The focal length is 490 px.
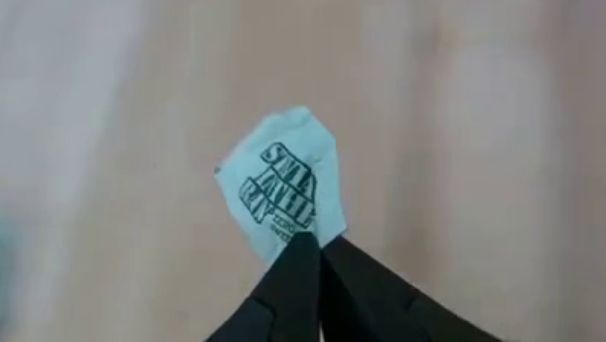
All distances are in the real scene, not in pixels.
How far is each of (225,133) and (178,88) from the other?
0.048 metres

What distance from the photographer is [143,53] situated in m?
0.285

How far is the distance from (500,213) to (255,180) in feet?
0.304

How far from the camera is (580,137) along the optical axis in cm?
16.2

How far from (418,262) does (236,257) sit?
75mm

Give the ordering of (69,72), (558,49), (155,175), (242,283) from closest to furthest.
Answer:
(558,49), (242,283), (155,175), (69,72)

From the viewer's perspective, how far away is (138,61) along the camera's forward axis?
28.3 centimetres

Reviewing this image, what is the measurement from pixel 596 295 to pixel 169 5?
10.08 inches

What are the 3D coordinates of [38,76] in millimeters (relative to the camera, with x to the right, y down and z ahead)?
(-187, -66, 331)

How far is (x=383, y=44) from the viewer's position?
8.21 inches

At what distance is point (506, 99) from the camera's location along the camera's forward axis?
0.580ft

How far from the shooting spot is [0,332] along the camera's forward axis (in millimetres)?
256

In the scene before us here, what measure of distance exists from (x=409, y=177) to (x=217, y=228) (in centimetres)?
8.5

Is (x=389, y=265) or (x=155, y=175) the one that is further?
(x=155, y=175)

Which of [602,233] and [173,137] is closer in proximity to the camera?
[602,233]

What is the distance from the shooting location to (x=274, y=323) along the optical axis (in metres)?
0.066

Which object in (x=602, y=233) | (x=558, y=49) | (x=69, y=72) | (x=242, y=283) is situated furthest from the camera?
(x=69, y=72)

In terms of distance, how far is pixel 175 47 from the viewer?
0.891 feet

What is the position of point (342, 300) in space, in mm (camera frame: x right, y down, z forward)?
(6, 21, 82)

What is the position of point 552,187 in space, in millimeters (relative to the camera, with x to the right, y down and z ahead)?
(78, 5, 160)

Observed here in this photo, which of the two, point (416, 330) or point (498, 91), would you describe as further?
point (498, 91)

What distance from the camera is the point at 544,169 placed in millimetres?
163
